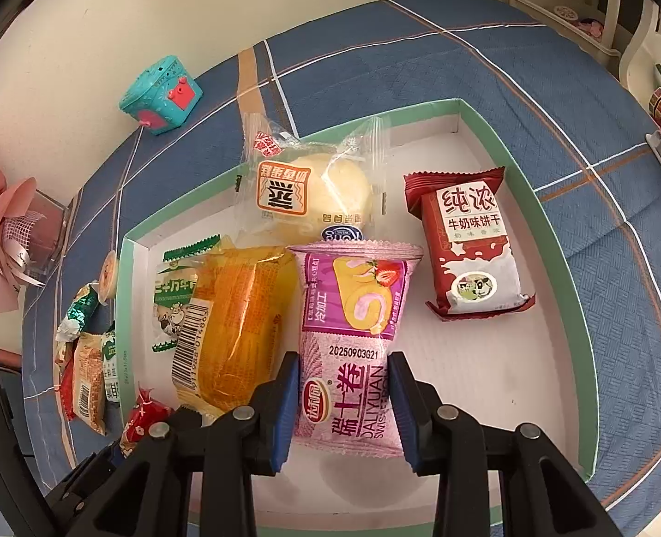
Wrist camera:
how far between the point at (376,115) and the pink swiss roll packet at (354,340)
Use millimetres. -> 137
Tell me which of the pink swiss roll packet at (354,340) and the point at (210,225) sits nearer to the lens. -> pink swiss roll packet at (354,340)
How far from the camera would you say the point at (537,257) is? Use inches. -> 4.9
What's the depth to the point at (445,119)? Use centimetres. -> 16.0
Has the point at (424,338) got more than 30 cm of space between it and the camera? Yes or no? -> no
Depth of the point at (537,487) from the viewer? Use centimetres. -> 3.7
